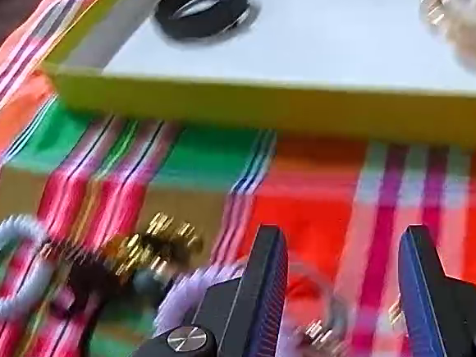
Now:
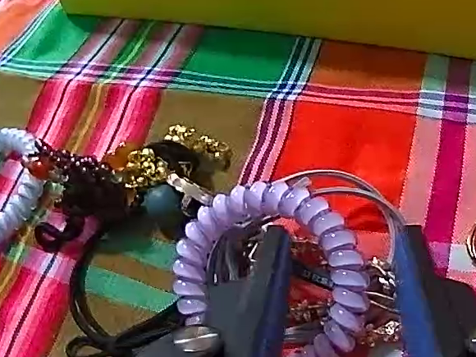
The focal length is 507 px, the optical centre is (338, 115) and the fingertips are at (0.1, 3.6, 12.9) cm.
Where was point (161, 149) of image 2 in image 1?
[147, 236]
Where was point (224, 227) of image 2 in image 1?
[197, 298]
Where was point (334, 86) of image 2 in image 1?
[287, 177]
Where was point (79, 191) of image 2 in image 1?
[80, 275]
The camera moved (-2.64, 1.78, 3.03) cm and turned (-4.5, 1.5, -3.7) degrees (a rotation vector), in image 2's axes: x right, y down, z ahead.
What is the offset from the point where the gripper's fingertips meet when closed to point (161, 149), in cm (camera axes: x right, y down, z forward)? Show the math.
Match in image 1: (147, 236)
Lens distortion: too large to triangulate
Depth ≈ 15.6 cm
Right of the camera ≈ -5.7 cm
Down from the camera ≈ 1.1 cm
Offset = (right, down, depth) - fingertips = (-5.7, 1.1, 15.6) - (0.1, 3.6, 12.9) = (-5.8, -2.5, 2.7) cm
Would closing now pinch that exact spot? no
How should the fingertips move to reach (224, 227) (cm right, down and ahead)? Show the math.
Match in image 1: (197, 298)
Lens distortion: too large to triangulate
Depth ≈ 12.8 cm
Right of the camera = (x - centre x) × depth / focal length = (224 - 338) × 12.8 / 507 = -2.9 cm
Down from the camera = (y - centre y) × depth / focal length = (227 - 115) × 12.8 / 507 = 2.8 cm
Offset = (right, down, depth) - fingertips = (-2.9, 2.8, 12.8) - (0.1, 3.6, 12.9) = (-3.0, -0.8, -0.1) cm
Would closing now pinch that exact spot? maybe
